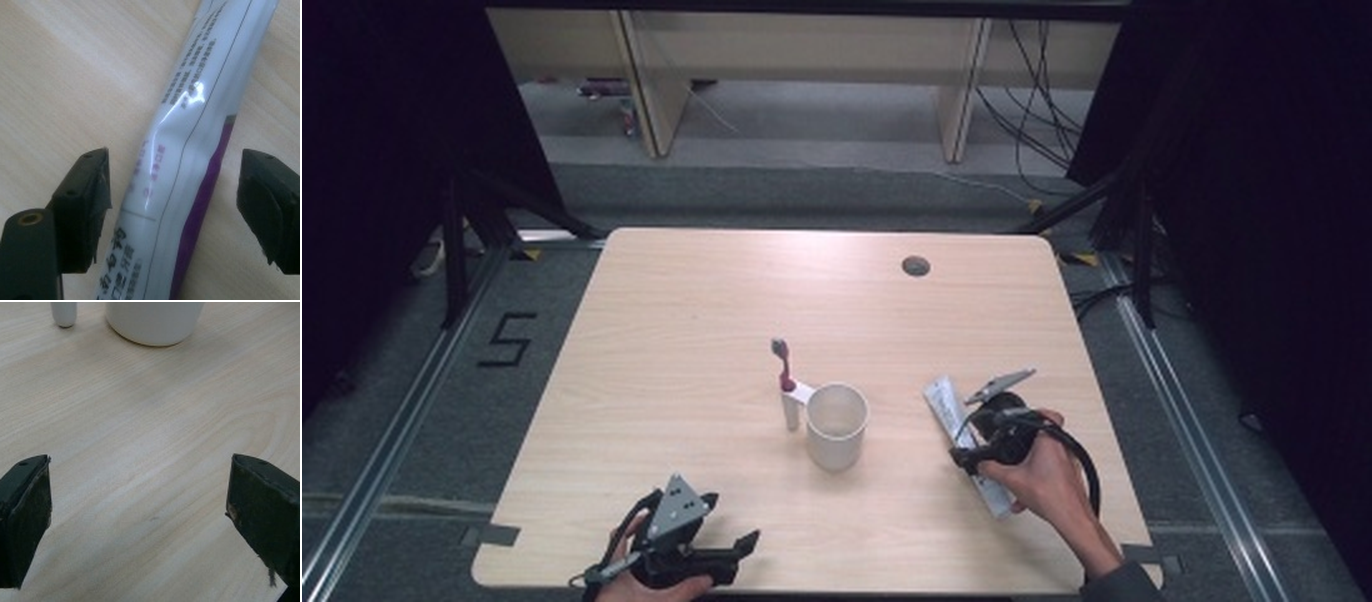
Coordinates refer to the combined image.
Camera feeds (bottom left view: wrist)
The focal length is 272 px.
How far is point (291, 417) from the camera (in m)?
0.175
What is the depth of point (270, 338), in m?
0.222
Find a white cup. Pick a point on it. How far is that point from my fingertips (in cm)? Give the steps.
Where the fingertips would meet: at (142, 470), depth ≈ 11.4 cm
White cup: at (154, 321), depth ≈ 18.1 cm
Forward = object depth - fingertip depth = 18.1 - 11.4 = 6.7 cm
Right of the fingertips ≈ 1.4 cm
Down from the fingertips ≈ -9.5 cm
Total distance = √(forward² + right² + down²) = √(6.7² + 1.4² + (-9.5)²) = 11.7 cm
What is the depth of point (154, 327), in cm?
18.4
